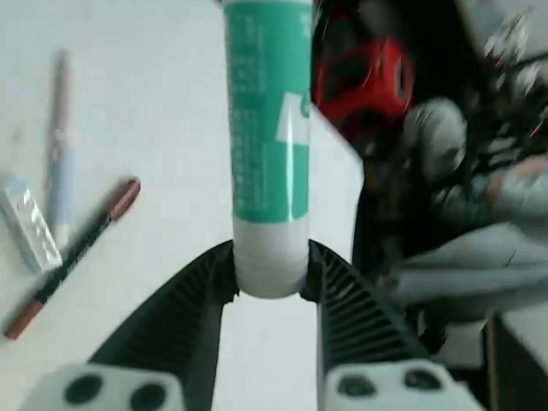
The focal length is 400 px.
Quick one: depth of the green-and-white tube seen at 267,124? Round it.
The green-and-white tube seen at 267,124 sits 10 centimeters from the camera.
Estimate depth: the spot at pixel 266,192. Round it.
The distance between the lens and the spot at pixel 266,192 is 11 centimeters.
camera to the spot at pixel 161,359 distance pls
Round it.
Looking through the camera, the spot at pixel 161,359 is about 9 centimeters away.
